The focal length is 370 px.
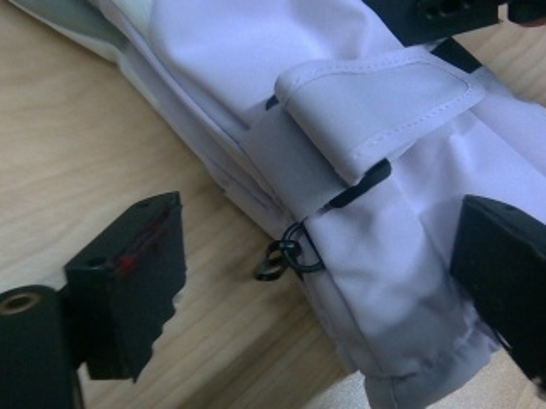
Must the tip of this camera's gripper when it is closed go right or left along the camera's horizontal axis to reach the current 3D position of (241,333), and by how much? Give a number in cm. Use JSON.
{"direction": "left", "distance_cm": 2.3}

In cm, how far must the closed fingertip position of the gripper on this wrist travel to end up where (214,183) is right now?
4.9

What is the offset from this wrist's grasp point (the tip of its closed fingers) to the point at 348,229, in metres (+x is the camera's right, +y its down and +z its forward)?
(0.004, -0.002, -0.028)

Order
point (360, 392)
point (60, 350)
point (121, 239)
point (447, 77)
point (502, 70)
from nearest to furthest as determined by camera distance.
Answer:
point (60, 350) < point (121, 239) < point (447, 77) < point (360, 392) < point (502, 70)

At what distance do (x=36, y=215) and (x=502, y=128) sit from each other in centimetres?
14.4

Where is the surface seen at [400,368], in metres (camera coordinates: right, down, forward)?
(0.030, 0.038, 0.085)

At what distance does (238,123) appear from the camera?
96 millimetres

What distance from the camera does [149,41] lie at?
4.08 inches

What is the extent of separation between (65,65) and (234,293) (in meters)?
0.117

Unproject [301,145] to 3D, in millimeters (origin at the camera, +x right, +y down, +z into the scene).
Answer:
(6, -13, 80)

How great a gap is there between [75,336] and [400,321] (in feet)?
0.216

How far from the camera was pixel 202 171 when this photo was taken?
0.144m

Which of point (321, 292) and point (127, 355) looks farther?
point (321, 292)

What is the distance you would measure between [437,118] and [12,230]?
12.8 centimetres

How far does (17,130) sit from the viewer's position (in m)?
0.136

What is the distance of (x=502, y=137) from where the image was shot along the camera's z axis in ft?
0.323

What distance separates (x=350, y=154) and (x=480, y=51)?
212 millimetres

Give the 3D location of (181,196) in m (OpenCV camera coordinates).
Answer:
(-0.033, -0.003, 0.138)

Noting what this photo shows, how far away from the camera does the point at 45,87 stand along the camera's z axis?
0.147m

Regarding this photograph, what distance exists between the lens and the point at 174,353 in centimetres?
11.2

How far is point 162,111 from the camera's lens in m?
0.141

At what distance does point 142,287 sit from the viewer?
0.071m

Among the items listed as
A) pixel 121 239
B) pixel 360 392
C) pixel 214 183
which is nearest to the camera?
pixel 121 239

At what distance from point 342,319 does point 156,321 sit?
0.042 metres

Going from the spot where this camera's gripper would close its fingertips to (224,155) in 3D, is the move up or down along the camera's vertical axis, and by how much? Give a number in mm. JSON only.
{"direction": "up", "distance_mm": 22}

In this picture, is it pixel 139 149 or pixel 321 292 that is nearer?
pixel 321 292
